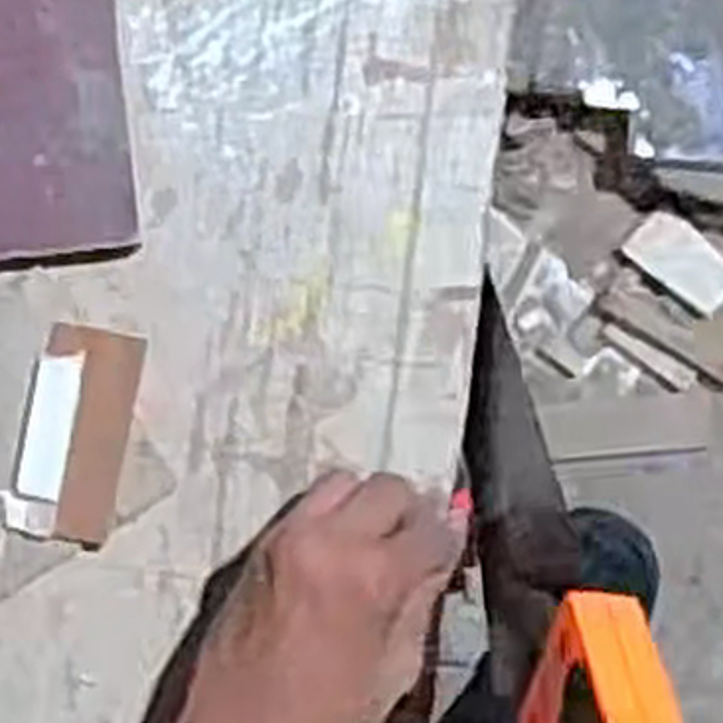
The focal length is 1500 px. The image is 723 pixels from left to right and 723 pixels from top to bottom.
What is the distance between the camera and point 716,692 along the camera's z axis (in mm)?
1349

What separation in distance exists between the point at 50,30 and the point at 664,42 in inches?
29.55

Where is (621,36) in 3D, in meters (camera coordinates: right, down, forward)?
(0.211, -0.266, 1.245)

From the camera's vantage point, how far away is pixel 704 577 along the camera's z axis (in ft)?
4.445

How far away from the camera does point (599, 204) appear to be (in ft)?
4.330

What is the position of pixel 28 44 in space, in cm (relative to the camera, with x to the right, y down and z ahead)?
(-13.8, -13.2, 60.8)

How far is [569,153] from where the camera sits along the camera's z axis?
130.7 centimetres

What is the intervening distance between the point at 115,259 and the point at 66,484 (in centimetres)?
9.7

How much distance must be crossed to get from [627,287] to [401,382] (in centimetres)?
73.2

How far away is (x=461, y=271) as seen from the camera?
0.640 m

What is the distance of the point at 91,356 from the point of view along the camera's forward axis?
2.052ft

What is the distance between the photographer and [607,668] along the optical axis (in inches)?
18.05

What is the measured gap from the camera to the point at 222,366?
25.11 inches

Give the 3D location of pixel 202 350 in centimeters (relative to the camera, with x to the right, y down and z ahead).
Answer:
(-6.8, -0.5, 63.6)

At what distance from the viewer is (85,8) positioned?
60.9 cm

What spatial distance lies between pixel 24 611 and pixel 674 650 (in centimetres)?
83.9
